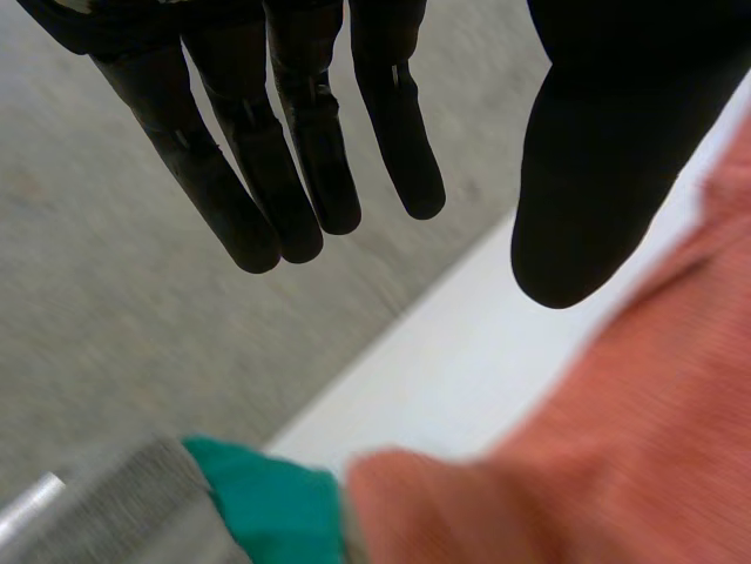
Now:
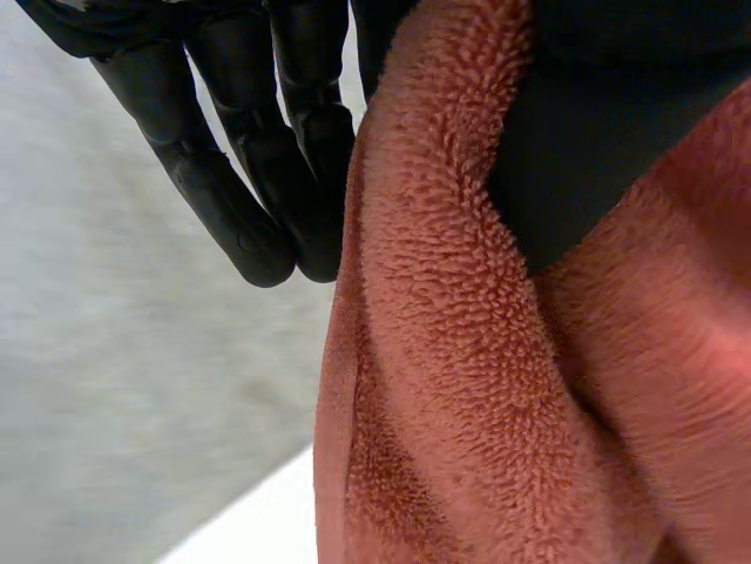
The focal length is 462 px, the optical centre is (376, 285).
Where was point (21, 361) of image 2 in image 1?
[163, 218]
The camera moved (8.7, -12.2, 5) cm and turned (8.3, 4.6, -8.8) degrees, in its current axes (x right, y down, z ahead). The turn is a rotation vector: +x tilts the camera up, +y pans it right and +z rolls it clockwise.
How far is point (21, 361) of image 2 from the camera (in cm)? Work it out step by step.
Same point in image 1: (163, 218)
Lens distortion: small
Without the rotation = (163, 218) rotated by (-8.3, -4.6, 8.8) degrees = (128, 248)
Shift in y = 248 − 361 = -113 px
Pixels from centre = 248 − 285 = -37 px
Depth = (focal length × move down − pixels from centre × move ahead) / shift = (462 × (-12.2) − (-37) × 5) / (-113) = (-5636.4 − (-185)) / (-113) = -5451.4 / (-113) = 48.2 cm
